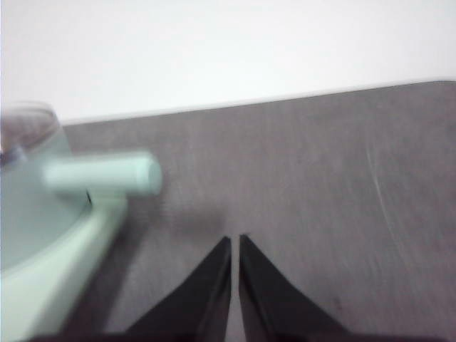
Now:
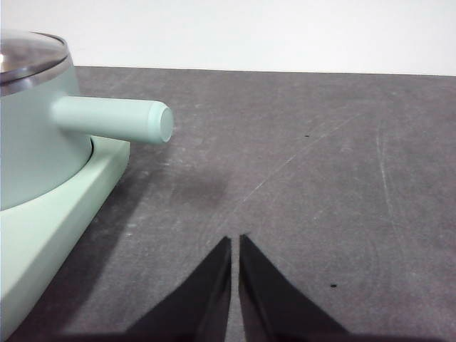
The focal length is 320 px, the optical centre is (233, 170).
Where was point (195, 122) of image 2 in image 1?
[190, 162]
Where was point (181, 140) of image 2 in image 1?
[178, 182]
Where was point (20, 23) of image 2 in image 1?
[18, 93]
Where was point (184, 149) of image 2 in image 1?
[181, 190]
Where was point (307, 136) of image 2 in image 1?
[299, 160]
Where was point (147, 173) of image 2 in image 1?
[148, 219]
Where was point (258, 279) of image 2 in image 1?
on the gripper
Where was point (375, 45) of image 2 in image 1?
[354, 64]
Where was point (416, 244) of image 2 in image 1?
[417, 254]
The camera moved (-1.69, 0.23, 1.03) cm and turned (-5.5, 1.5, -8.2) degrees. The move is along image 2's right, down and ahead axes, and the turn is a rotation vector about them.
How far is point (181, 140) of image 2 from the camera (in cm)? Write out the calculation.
Same point in image 1: (178, 182)
Lens distortion: small
Without the rotation = (178, 182) rotated by (5.5, -1.5, 8.2) degrees = (170, 143)
Shift in x = 170 - 181 = -11 px
Pixels from centre = 170 - 233 = -63 px
Depth = (focal length * move right - pixels from centre * move ahead) / shift = (320 * (-1.69) - (-63) * 1.03) / (-11) = (-540.8 - (-64.89)) / (-11) = -475.91 / (-11) = 43.3 cm
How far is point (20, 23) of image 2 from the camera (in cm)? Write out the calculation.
Same point in image 1: (18, 93)
Lens distortion: small
Without the rotation = (18, 93) rotated by (5.5, -1.5, 8.2) degrees = (14, 25)
Shift in x = 14 - 20 = -6 px, too small to triangulate
Estimated depth: about 68.0 cm
